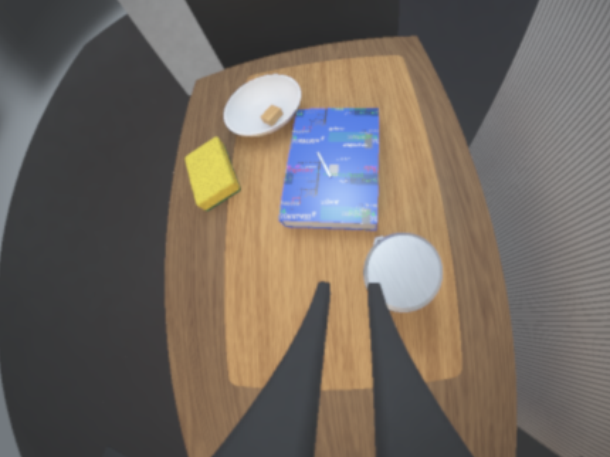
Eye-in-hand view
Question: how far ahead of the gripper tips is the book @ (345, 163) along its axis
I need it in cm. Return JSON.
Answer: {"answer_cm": 26.4}

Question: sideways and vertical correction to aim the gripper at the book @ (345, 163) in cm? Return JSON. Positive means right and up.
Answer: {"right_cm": -0.7, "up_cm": 0.1}

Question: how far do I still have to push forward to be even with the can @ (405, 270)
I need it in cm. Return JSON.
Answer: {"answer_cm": 9.8}

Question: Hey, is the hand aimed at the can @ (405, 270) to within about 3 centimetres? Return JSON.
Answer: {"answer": false}

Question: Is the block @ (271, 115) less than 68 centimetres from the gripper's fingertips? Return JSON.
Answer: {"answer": true}

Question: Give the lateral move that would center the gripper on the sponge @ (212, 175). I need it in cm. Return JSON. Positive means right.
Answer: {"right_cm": -21.3}

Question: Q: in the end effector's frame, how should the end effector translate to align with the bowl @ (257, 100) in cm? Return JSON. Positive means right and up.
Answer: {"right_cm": -17.3, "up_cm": 9.7}

